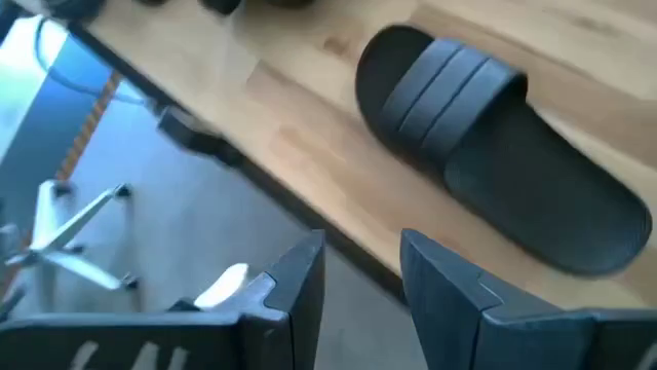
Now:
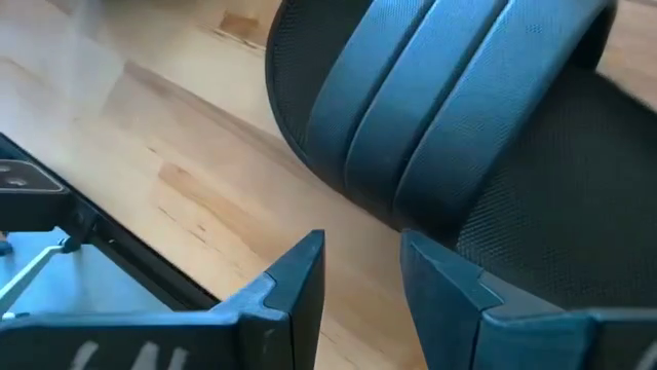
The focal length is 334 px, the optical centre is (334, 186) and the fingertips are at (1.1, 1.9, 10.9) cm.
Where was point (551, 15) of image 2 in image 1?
[492, 78]
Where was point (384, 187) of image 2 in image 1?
[413, 150]
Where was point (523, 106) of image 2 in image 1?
[473, 116]
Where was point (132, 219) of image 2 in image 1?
[258, 155]
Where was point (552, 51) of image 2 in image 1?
[490, 93]
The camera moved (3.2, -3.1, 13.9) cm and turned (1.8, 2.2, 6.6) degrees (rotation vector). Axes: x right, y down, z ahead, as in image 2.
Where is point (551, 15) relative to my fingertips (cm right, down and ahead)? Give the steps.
In image 1: (492, 78)
Lens distortion: small
With the camera's turn undone = (492, 78) rotated by (-1.8, -2.2, -6.6) degrees = (463, 75)
Disparity in x = 463 - 551 = -88 px
Pixels from centre = 463 - 334 = 129 px
Depth = (focal length * move right - pixels from centre * move ahead) / disparity = (334 * 3.2 - 129 * 13.9) / (-88) = (1068.8 - 1793.1) / (-88) = -724.3 / (-88) = 8.2 cm
Right of the camera = (x - centre x) * depth / focal length = (551 - 334) * 8.2 / 334 = 5.3 cm
Down from the camera = (y - centre y) * depth / focal length = (15 - 186) * 8.2 / 334 = -4.2 cm
From the fingertips = (right, down, depth) - fingertips = (5.3, -4.2, 8.2) - (1.1, 1.9, 10.9) = (4.2, -6.1, -2.7) cm
Between the fingers? no
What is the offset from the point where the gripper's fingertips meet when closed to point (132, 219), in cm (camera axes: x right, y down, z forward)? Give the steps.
In image 1: (258, 155)
Lens distortion: small
With the camera's turn undone = (258, 155) rotated by (-1.8, -2.2, -6.6) degrees = (242, 175)
Disparity in x = 242 - 132 = 110 px
Pixels from centre = 242 - 334 = -92 px
Depth = (focal length * move right - pixels from centre * move ahead) / disparity = (334 * 3.2 - (-92) * 13.9) / 110 = (1068.8 - (-1278.8)) / 110 = 2347.6 / 110 = 21.3 cm
Right of the camera: about -13.0 cm
Down from the camera: about 2.1 cm
From the fingertips = (right, down, depth) - fingertips = (-13.0, 2.1, 21.3) - (1.1, 1.9, 10.9) = (-14.1, 0.2, 10.4) cm
Between the fingers? no
